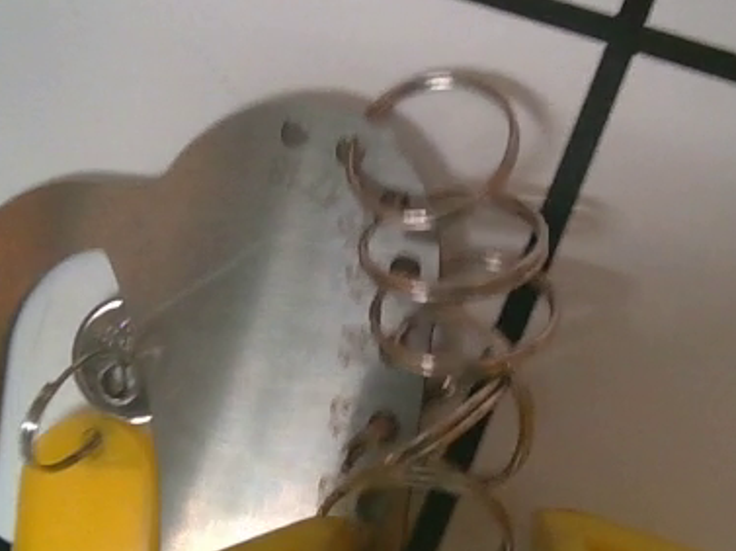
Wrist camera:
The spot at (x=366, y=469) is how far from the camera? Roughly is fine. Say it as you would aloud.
ten centimetres

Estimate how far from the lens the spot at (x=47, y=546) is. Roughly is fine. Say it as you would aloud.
eleven centimetres

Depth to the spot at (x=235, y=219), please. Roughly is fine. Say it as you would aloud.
eleven centimetres

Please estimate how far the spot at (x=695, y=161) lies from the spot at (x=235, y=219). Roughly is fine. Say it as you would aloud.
six centimetres

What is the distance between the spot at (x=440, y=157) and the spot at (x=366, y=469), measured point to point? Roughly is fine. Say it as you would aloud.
four centimetres

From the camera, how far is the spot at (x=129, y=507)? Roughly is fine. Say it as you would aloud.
eleven centimetres

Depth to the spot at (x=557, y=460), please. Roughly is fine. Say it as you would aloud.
ten centimetres

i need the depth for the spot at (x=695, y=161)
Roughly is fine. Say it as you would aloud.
nine centimetres

